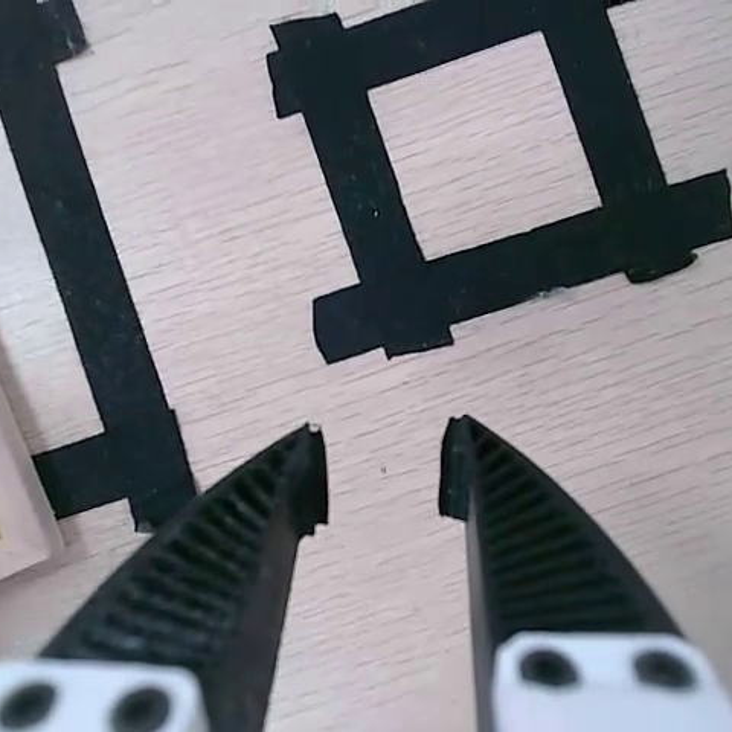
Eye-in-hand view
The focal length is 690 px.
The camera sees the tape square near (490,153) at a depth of 18.9 centimetres.
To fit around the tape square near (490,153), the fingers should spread 5.0 centimetres.
